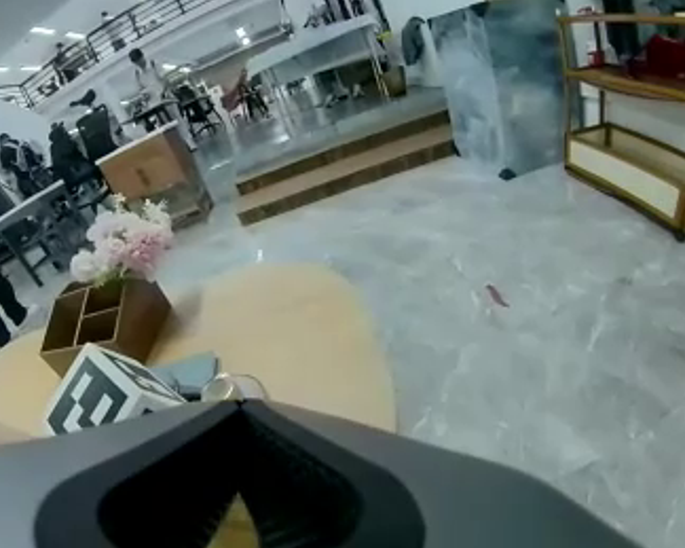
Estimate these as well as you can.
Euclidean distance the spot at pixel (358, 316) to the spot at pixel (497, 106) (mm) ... 1349
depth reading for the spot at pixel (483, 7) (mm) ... 1050
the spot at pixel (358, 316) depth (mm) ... 409
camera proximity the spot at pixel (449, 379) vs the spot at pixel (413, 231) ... spot at pixel (449, 379)
